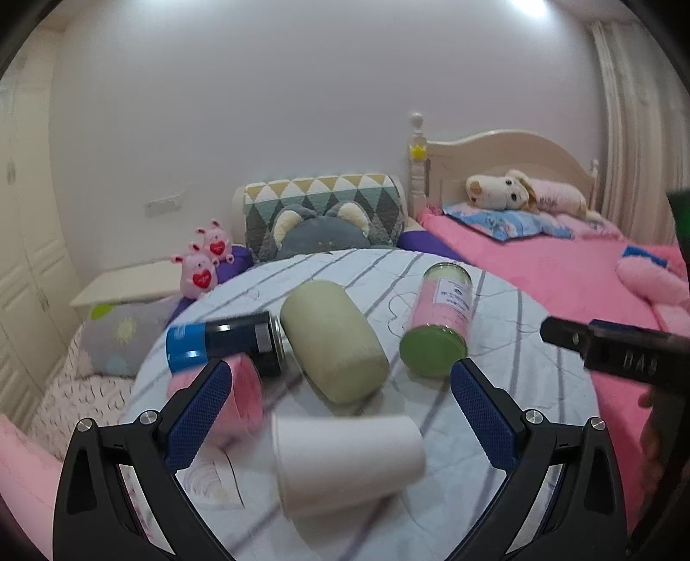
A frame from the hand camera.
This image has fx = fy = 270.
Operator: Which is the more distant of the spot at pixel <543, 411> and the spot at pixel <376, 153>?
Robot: the spot at pixel <376, 153>
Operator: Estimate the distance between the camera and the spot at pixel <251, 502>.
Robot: 133 mm
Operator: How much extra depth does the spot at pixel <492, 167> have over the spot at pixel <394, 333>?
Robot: 874 mm
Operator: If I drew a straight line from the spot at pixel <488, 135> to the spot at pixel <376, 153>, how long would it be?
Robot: 643 mm
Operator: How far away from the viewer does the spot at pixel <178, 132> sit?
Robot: 942 mm
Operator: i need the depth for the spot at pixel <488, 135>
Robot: 1088 mm
